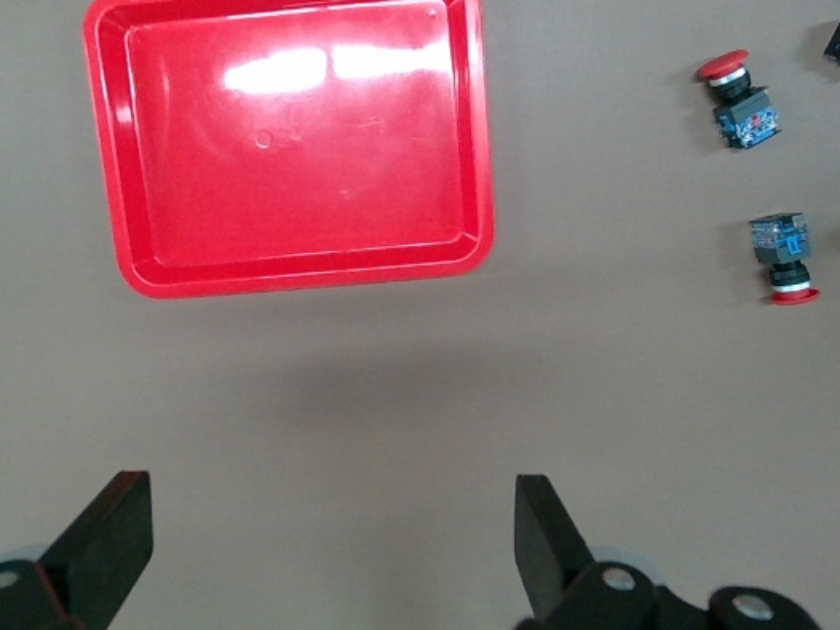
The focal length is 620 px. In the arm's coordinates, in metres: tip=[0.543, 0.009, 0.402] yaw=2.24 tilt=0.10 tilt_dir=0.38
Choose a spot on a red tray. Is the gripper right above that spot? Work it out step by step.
Red tray: pixel (293, 117)
Where the gripper would land: (375, 238)
Offset right in the image: about -0.070 m
Offset up in the image: about 0.109 m
Image right, in the arm's axes = (cos(yaw), sin(yaw)) = (cos(2.24), sin(2.24)) = (-0.620, 0.784)
Image up, in the arm's axes = (-sin(yaw), cos(yaw)) = (-0.784, -0.620)
Move = offset right * image right + offset up * image up = -0.070 * (-0.620, 0.784) + 0.109 * (-0.784, -0.620) = (-0.042, -0.122) m
New position = tip + move = (0.543, 0.009) + (-0.042, -0.122) = (0.501, -0.113) m
Length of the move = sqrt((-0.042)^2 + (-0.122)^2) = 0.129 m
Lined up (within 0.02 m)? 0.129 >= 0.02, so no
